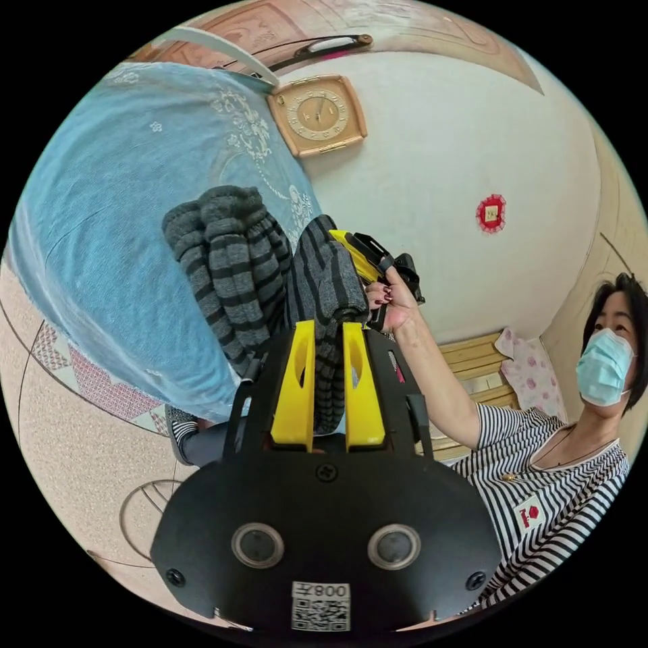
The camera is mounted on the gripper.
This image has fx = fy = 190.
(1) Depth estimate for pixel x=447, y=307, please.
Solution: Approx. 175.9 cm.
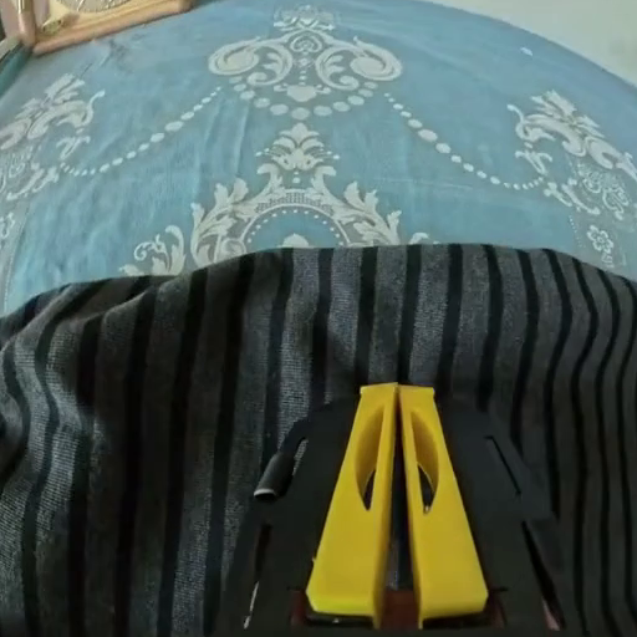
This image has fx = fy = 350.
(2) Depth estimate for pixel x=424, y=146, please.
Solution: Approx. 40.1 cm.
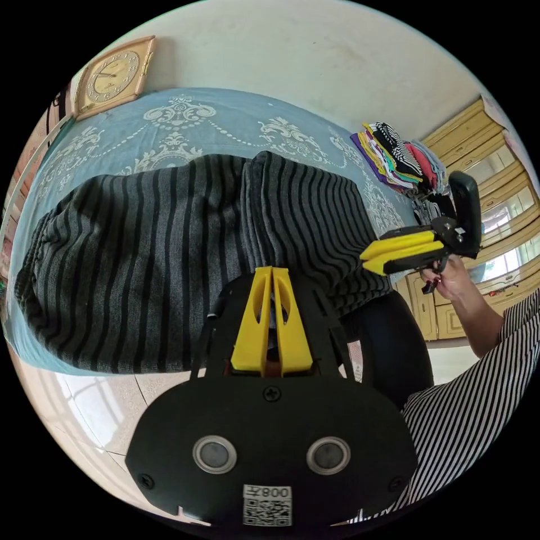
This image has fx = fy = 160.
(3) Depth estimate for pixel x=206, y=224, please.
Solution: Approx. 24.6 cm.
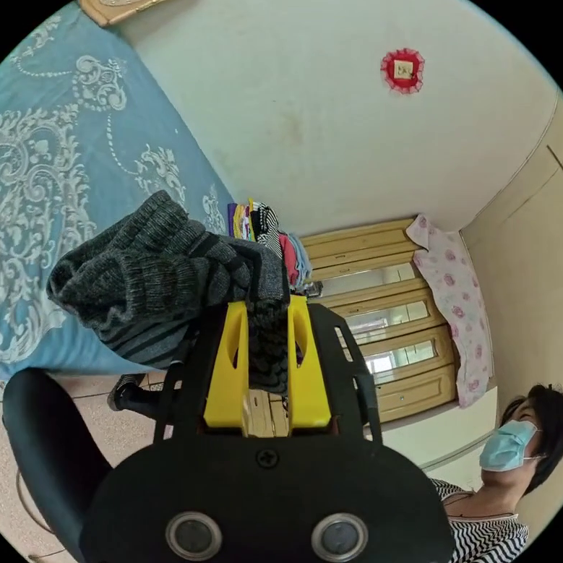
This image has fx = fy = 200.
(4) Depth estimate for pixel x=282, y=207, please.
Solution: Approx. 180.1 cm.
